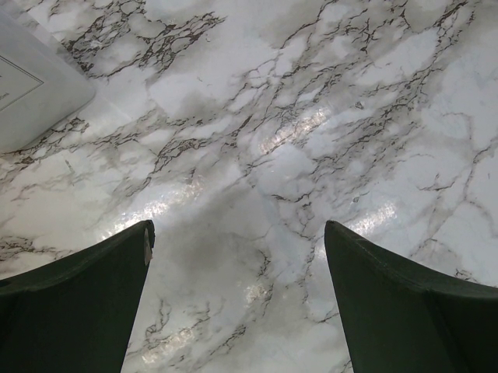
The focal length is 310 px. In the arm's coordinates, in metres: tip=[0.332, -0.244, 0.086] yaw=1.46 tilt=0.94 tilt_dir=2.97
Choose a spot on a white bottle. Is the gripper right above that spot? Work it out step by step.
White bottle: pixel (42, 89)
Spot straight below the gripper: (234, 222)
Offset right in the image ≈ -0.108 m
Offset up in the image ≈ 0.077 m
Image right, in the arm's axes = (cos(yaw), sin(yaw)) = (cos(1.46), sin(1.46)) = (0.111, 0.994)
Image up, in the arm's axes = (-sin(yaw), cos(yaw)) = (-0.994, 0.111)
Move = offset right * image right + offset up * image up = -0.108 * (0.111, 0.994) + 0.077 * (-0.994, 0.111) = (-0.089, -0.099) m
Target = tip + move = (0.332, -0.244) + (-0.089, -0.099) = (0.243, -0.343) m
Distance to move = sqrt((-0.089)^2 + (-0.099)^2) = 0.133 m
Lined up (within 0.02 m)? 0.133 >= 0.02, so no
